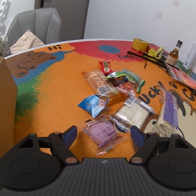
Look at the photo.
Given 50 cm, is the long wafer pack at pixel x=99, y=84 nearer the camera than that? (Y/N) Answer: Y
Distance from camera to the table at pixel x=49, y=93 minus distance to the cracker pack at pixel x=133, y=113: what is it, in cm? No need to be exact. Leave out the unit. Answer: 3
Say the depth of the purple cake packet at pixel x=104, y=134. [cm] No need to be exact. Leave out the unit. Answer: 15
